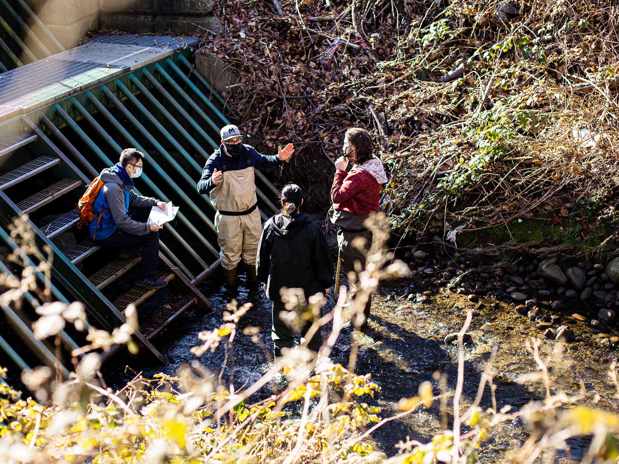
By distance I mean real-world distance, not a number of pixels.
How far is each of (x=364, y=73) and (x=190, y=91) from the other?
2.58 metres

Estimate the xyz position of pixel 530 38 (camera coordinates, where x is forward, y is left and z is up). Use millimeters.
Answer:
(7729, -2837, 2490)

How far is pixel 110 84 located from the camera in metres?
7.68

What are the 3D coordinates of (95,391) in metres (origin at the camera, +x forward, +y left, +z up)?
(4.80, 1.73, -1.29)

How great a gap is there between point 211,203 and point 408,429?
3991mm

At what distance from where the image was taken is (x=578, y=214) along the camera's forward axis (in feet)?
22.0

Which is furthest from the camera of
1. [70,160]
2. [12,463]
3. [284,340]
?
[70,160]

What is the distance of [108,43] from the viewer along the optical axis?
30.4ft

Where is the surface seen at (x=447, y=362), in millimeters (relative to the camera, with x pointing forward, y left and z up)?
(5653, -1296, -1227)

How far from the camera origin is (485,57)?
757cm

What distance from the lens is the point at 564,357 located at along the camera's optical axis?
18.3 ft

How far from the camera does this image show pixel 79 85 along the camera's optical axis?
7216 mm

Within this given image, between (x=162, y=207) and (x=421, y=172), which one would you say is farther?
(x=421, y=172)

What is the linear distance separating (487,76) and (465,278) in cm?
267

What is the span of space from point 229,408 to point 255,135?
616 cm

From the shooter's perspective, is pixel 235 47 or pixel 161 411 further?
pixel 235 47

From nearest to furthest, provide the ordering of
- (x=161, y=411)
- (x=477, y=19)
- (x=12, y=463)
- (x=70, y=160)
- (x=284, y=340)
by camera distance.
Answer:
1. (x=12, y=463)
2. (x=161, y=411)
3. (x=284, y=340)
4. (x=70, y=160)
5. (x=477, y=19)

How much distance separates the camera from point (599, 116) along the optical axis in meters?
6.79

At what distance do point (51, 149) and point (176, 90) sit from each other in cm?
265

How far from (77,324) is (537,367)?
4.31 metres

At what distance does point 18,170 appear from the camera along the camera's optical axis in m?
6.08

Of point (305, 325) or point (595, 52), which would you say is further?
point (595, 52)

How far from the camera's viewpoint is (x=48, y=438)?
2626mm
